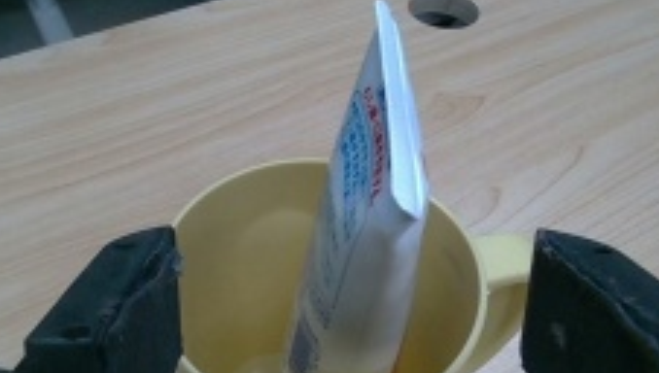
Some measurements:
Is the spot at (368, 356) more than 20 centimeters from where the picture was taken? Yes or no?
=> No.
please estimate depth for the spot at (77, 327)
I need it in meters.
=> ~0.068 meters.
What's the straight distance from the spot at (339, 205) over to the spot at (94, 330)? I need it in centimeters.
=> ~7.7 centimeters.
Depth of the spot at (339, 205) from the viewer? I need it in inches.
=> ~5.5 inches.
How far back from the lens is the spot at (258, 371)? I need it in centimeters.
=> ~23.7 centimeters.
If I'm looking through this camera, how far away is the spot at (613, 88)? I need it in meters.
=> ~0.404 meters.
